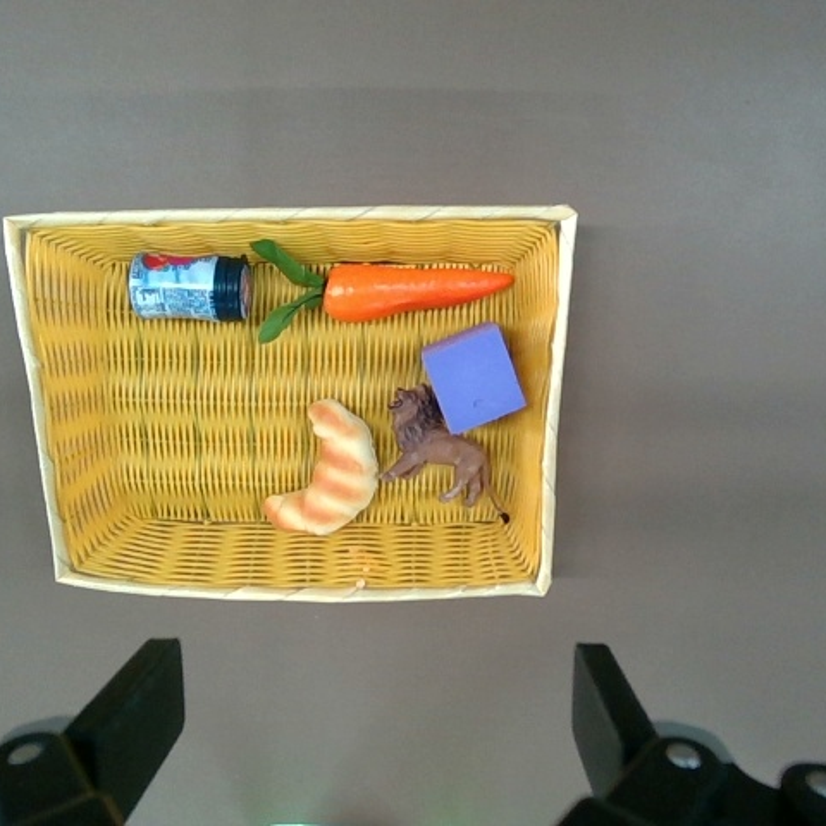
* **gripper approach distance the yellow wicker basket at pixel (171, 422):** 38.5 cm
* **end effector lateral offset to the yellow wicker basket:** Left: 19.6 cm
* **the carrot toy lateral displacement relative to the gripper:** Left: 3.7 cm
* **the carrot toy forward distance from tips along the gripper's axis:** 33.8 cm
